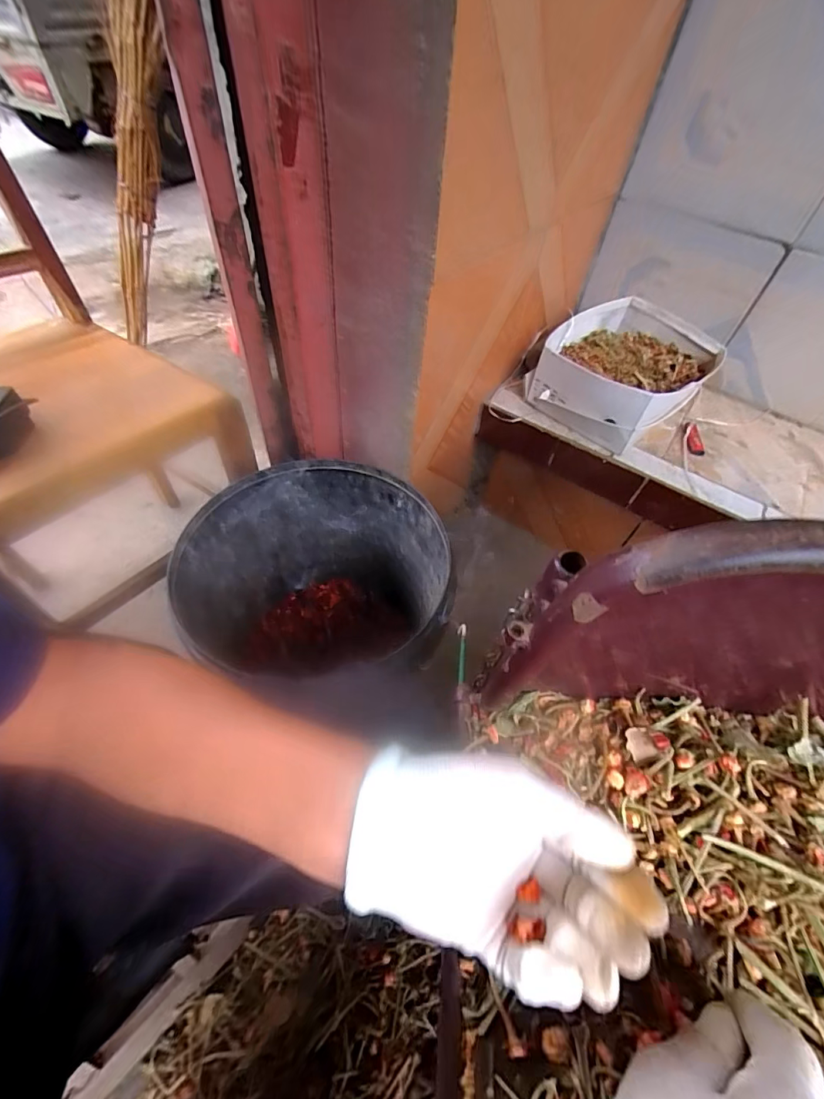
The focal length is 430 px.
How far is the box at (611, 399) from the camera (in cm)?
77.6
